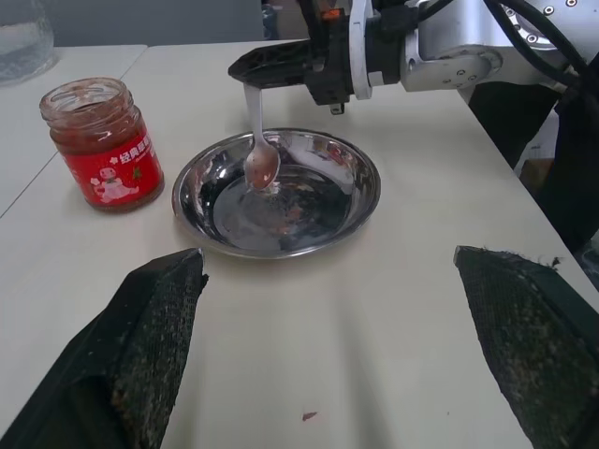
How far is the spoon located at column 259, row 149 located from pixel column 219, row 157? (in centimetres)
about 3.2 centimetres
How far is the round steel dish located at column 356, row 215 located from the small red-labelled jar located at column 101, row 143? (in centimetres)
about 16.8 centimetres
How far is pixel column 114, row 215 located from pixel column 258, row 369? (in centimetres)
about 16.5 centimetres
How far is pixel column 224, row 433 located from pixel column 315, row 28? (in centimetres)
about 25.2 centimetres
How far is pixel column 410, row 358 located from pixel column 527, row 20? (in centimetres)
about 20.6 centimetres
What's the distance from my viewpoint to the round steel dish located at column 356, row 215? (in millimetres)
about 230 millimetres
